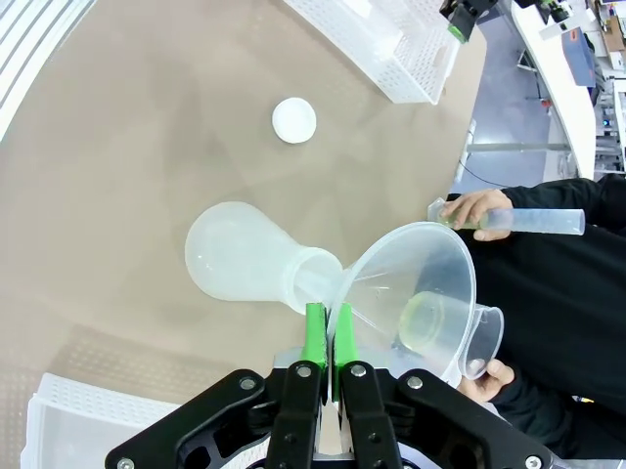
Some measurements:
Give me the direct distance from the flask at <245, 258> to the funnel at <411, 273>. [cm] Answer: 13.6cm
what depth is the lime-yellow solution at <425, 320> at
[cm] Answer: 19.4cm
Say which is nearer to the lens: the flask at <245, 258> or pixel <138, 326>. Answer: The flask at <245, 258>
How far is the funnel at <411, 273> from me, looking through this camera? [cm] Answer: 19.2cm
